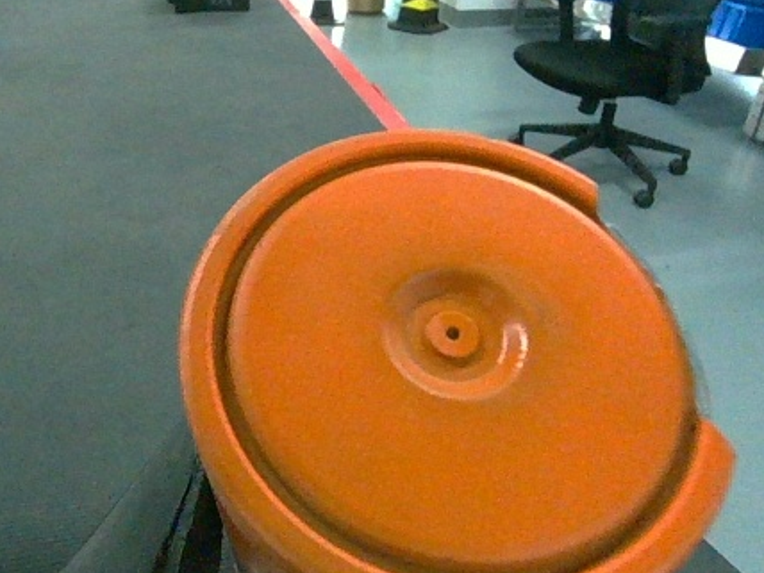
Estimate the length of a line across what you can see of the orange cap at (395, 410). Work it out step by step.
Real size ≈ 4.4 cm
Edges: (216, 488), (660, 296)
Apparent size = √((660 − 216)² + (488 − 296)²) = 484 px
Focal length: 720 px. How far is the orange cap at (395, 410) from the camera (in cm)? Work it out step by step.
Depth = focal length × real size ÷ apparent size = 720 × 4.4 ÷ 484 = 6.5 cm
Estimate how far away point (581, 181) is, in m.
0.069
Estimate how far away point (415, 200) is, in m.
0.067
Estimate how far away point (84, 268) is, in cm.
54.1
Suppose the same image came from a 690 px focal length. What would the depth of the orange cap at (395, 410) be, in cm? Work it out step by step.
Depth = focal length × real size ÷ apparent size = 690 × 4.4 ÷ 484 = 6.3 cm
